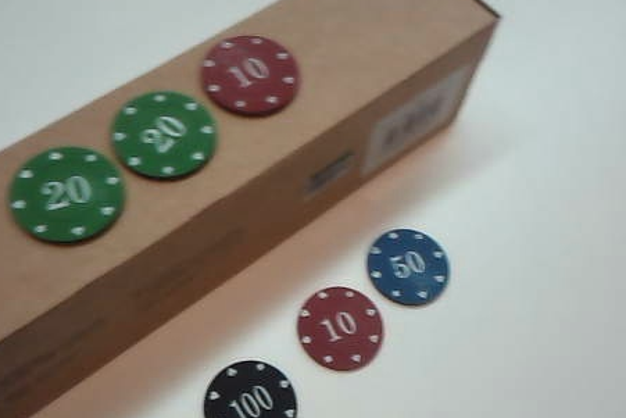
Operator: Which half of the photo could be discarded by mistake without losing the blue chip at (x=408, y=268), left or right?
[a] right [b] left
Robot: [b] left
Operator: Stitching this image onto the left end of a panorama, would the blue chip at (x=408, y=268) sit nearer the stitch line than the far edge?
[a] no [b] yes
Robot: [b] yes
